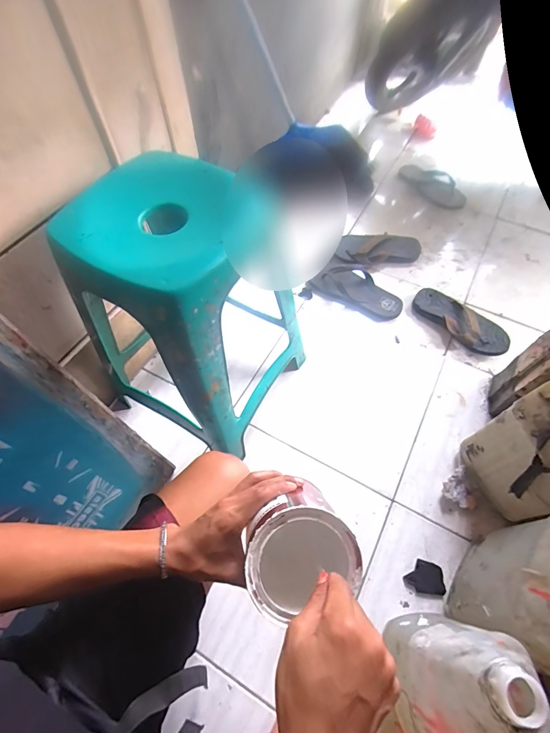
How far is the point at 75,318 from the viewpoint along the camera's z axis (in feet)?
2.084

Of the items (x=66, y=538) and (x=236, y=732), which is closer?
(x=66, y=538)

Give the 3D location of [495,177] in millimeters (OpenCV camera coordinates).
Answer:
(987, -844, 1595)

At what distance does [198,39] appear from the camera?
0.687 m

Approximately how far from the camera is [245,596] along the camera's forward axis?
2.126 feet

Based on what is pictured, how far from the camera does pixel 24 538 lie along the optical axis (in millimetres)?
355

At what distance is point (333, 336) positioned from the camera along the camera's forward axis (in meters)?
0.933

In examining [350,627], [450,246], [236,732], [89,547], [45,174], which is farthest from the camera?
[450,246]

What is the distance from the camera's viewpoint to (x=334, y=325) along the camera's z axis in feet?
3.114

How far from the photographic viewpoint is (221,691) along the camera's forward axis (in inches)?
23.55

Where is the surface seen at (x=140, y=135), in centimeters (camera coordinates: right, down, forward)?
(-22.2, -38.0, 58.7)

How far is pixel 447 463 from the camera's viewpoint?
30.11 inches

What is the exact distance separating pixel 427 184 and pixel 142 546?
4.319 ft

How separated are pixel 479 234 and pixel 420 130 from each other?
1.847ft

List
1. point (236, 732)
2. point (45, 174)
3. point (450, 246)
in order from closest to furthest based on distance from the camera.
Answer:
point (45, 174) < point (236, 732) < point (450, 246)

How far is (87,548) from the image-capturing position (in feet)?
1.207

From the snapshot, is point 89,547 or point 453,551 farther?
point 453,551

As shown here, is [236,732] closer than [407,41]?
Yes

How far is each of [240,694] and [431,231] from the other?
122.1cm

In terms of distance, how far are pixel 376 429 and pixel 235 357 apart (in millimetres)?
376

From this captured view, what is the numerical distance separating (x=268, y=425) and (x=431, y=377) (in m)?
0.415

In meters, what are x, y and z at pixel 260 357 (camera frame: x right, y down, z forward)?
(-0.038, -0.022, 0.905)

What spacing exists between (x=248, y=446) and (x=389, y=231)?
0.792 meters
